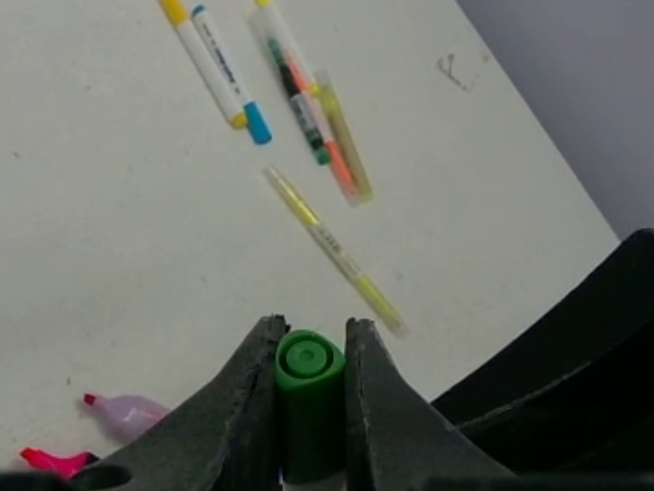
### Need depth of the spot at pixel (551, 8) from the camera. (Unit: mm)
About 752mm from the camera.

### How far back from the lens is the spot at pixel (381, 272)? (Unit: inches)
About 20.5in from the camera.

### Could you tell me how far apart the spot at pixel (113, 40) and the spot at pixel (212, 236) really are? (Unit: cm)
Looks like 15.9cm.

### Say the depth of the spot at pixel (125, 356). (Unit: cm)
Depth: 39.5cm.

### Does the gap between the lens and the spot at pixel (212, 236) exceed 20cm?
yes

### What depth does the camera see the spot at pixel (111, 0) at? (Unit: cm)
I'd estimate 50.9cm.

